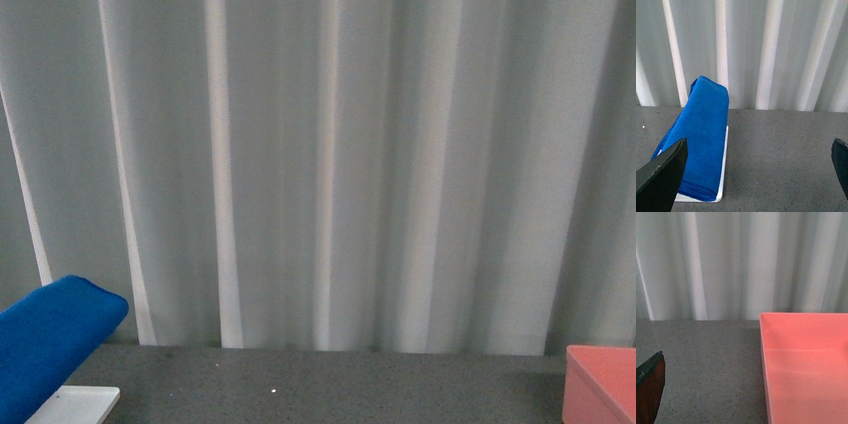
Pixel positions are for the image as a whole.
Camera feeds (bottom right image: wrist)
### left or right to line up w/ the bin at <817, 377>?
I'm going with right.

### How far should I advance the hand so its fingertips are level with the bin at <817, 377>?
Approximately 25.8 cm.

